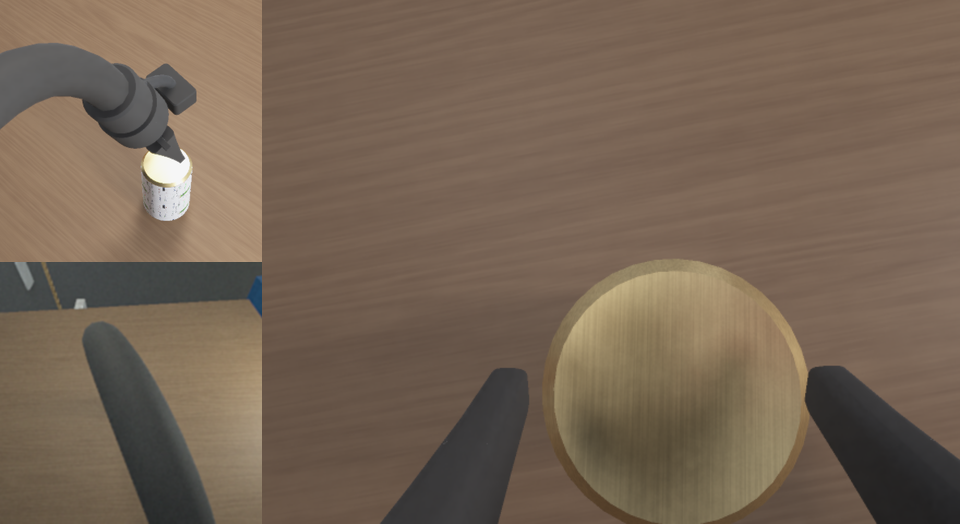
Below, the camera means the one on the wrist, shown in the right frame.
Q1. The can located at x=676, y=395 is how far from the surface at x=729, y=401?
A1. 1.4 cm

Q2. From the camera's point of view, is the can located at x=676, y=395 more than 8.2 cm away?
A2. Yes

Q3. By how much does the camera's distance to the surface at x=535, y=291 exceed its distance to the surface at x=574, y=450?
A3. 11.7 cm

